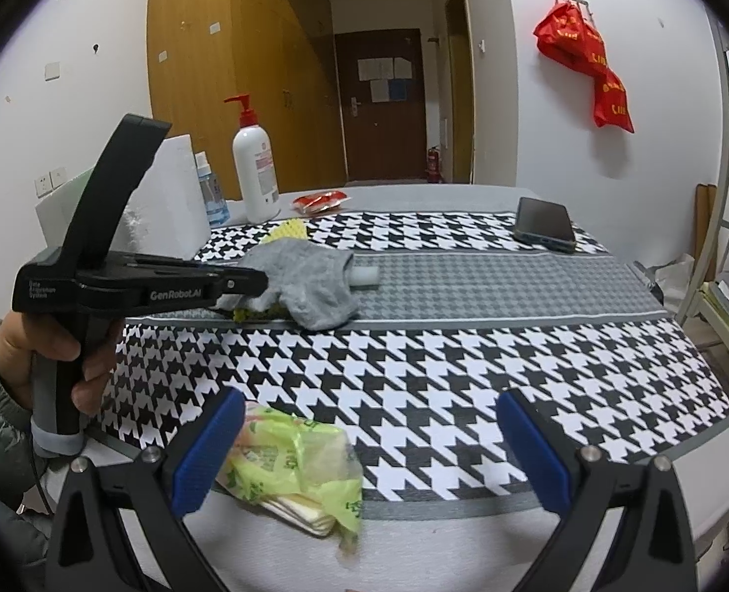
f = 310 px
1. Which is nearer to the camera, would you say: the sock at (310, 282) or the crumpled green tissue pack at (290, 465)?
The crumpled green tissue pack.
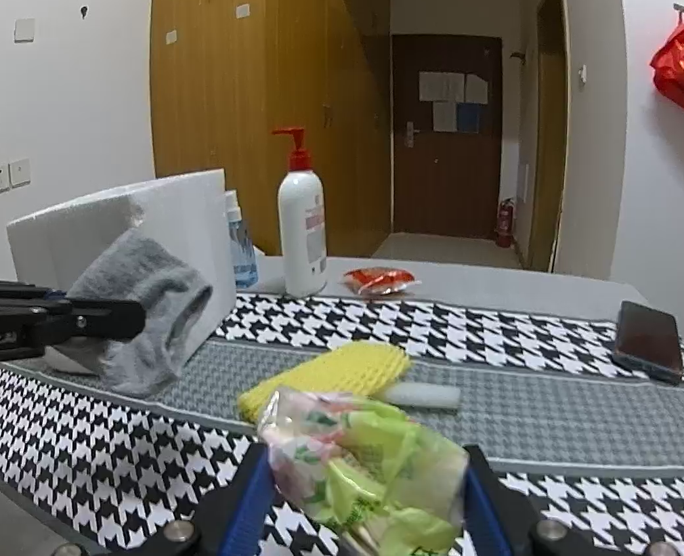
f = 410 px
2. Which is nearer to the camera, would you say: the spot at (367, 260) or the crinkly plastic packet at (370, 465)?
The crinkly plastic packet at (370, 465).
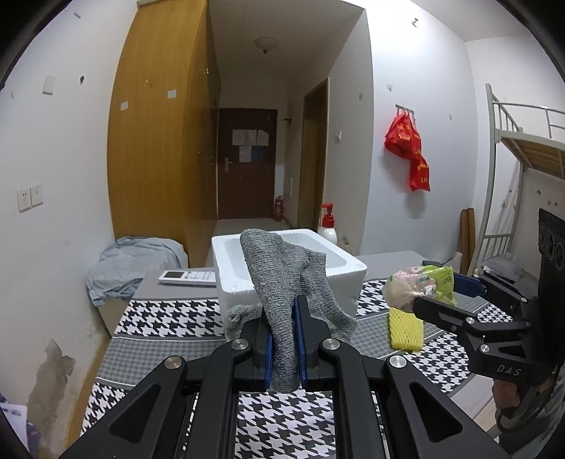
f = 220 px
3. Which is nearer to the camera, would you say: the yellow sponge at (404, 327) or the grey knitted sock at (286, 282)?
The grey knitted sock.
